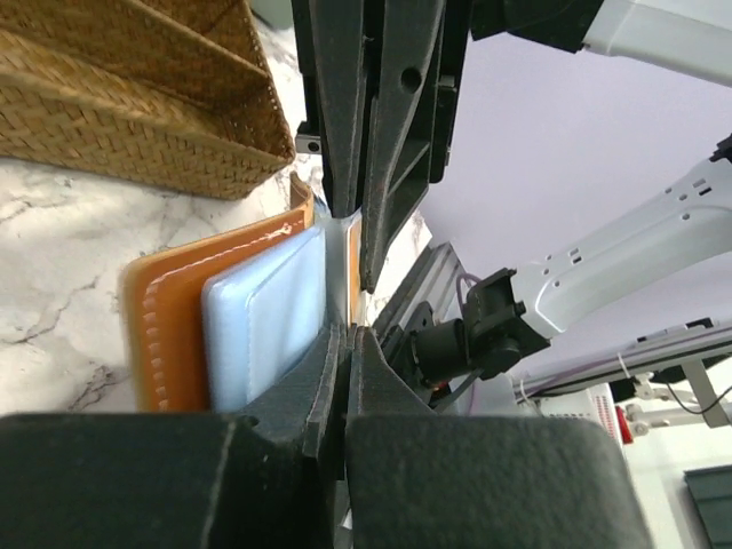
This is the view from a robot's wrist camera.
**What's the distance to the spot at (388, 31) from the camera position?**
around 15.4 centimeters

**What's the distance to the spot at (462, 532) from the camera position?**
around 2.8 centimeters

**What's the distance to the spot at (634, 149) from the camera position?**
around 62.9 centimeters

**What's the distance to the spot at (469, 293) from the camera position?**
around 47.7 centimeters

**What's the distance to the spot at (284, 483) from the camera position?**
around 4.9 centimeters

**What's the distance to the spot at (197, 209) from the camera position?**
around 32.2 centimeters

